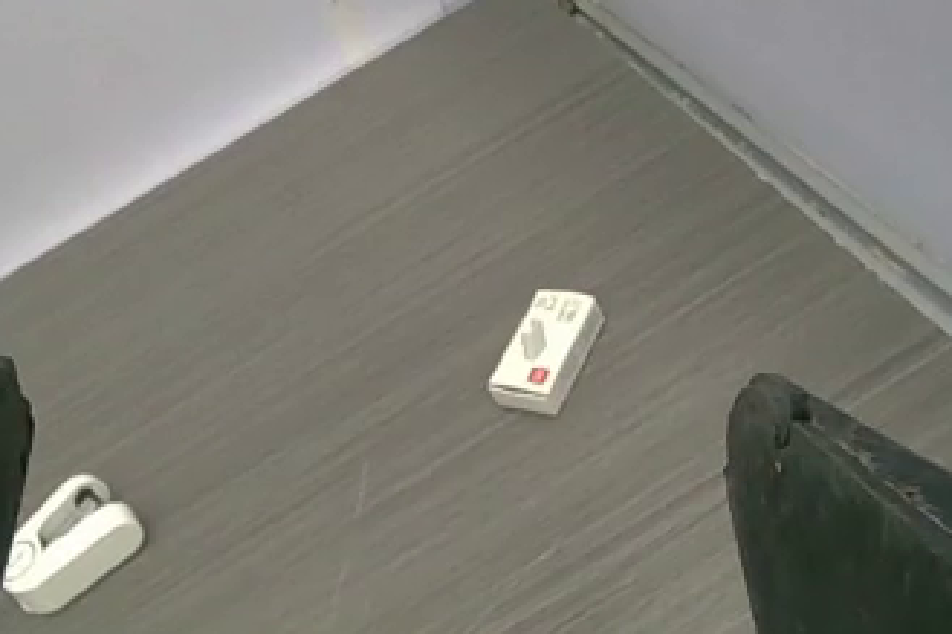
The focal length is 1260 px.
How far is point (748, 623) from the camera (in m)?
0.44
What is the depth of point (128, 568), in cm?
57.6
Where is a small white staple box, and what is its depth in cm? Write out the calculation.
Position in the image: (536, 372)
Endpoints: (518, 408), (575, 294)
Size in the image = √((575 - 518)² + (408 - 294)²) = 127 px
Real size ≈ 5.9 cm
Depth = focal length · real size / size in the image = 1260 · 5.9 / 127 = 58.5 cm
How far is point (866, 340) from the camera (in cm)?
50.7
